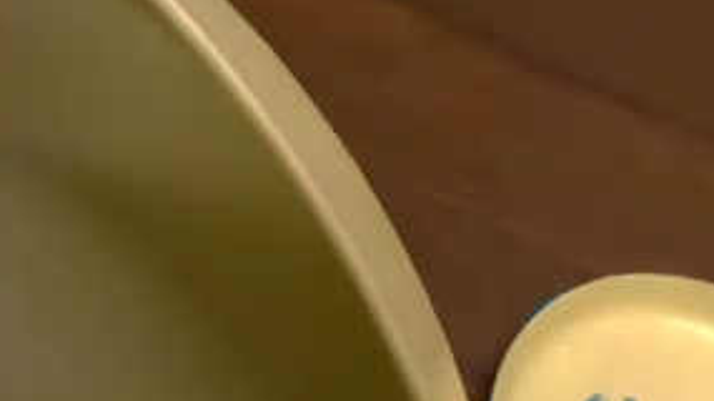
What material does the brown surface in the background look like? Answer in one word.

Wood

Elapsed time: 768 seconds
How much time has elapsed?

768 seconds

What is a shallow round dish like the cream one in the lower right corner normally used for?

Holding or serving food

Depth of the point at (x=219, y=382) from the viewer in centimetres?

11.0

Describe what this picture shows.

A close view of a large round beige-rimmed object on the left and part of a smaller cream dish with blue markings at the lower right, over a brown wood-like surface.

